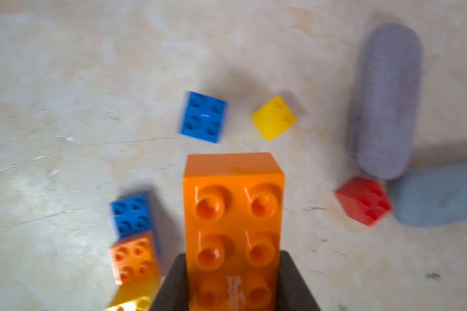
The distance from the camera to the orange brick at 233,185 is 0.078 m.
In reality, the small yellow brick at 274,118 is 0.036 m wide.
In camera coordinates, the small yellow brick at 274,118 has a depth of 0.243 m.
